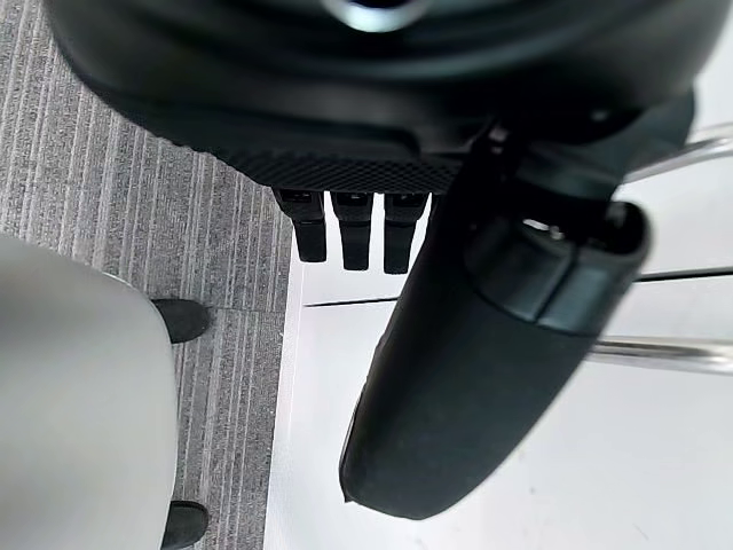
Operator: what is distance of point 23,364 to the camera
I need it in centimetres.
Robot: 12.0cm
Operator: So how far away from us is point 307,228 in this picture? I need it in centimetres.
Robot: 13.8cm
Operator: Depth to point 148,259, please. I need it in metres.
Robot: 0.530m
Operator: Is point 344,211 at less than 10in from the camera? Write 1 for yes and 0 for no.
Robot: 1
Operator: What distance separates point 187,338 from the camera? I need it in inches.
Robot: 21.2in
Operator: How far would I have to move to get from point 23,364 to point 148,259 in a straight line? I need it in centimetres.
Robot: 48.0cm
